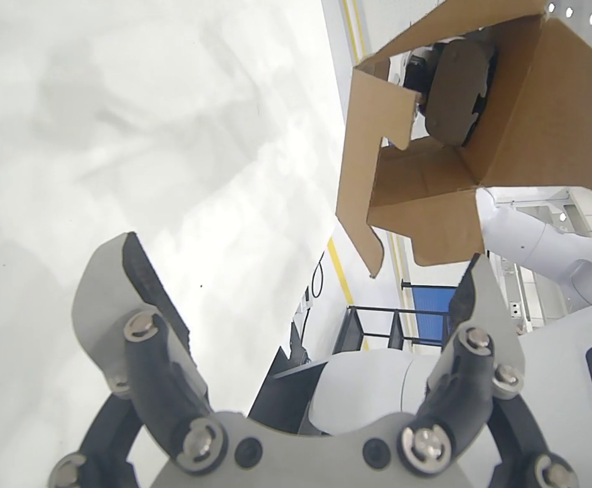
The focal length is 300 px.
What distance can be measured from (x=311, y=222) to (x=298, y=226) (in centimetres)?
5.3

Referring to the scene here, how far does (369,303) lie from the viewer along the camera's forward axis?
111.37 inches

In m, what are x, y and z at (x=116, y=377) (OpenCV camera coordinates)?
(-0.045, 0.034, 0.077)

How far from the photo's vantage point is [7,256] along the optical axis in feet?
0.571

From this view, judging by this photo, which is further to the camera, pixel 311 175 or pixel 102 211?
pixel 311 175

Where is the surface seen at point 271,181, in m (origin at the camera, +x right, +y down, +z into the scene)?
(-0.035, -0.090, 0.436)

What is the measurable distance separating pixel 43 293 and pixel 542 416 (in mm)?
503

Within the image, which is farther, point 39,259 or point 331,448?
point 39,259

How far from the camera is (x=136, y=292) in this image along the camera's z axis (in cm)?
8.6

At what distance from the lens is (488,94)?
0.152 m

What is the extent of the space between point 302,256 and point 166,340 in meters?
0.457

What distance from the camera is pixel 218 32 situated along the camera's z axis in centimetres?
33.2

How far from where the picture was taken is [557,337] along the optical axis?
37.3cm

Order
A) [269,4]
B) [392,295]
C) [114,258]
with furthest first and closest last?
1. [392,295]
2. [269,4]
3. [114,258]

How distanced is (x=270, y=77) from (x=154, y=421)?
0.457 metres

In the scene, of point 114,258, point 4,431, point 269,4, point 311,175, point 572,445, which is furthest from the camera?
point 311,175

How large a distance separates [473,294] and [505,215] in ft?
1.665

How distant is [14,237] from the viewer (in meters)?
0.177

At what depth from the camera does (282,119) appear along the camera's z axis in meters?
0.461

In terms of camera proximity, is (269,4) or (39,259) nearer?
(39,259)

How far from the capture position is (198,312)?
311 millimetres

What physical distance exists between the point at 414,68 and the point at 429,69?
12 mm

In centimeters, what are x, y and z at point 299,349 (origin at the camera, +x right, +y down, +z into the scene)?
(1.3, 34.6, 98.7)
